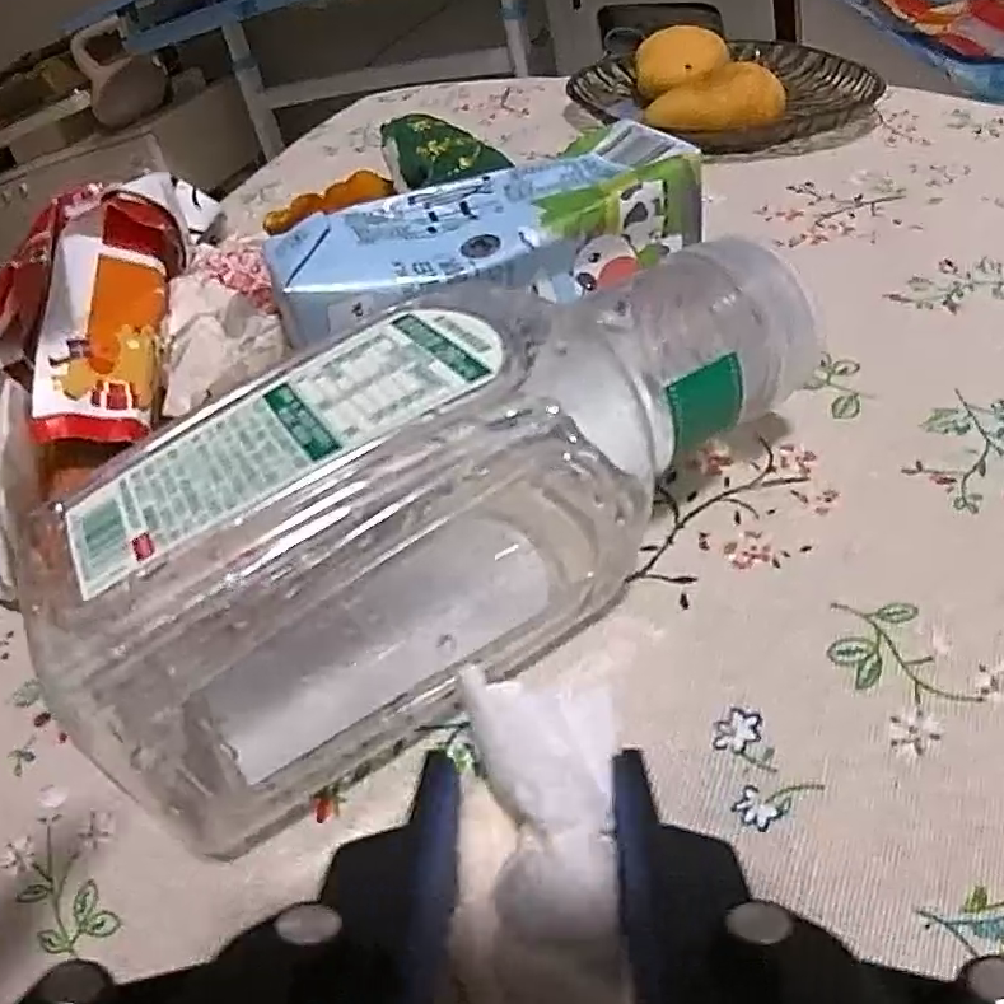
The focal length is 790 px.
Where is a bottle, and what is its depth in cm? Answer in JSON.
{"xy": [270, 592], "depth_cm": 10.5}
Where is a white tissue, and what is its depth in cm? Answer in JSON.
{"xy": [538, 955], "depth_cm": 9.9}
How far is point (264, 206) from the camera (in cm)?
32.4
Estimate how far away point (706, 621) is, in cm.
14.6
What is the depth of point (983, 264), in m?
0.21
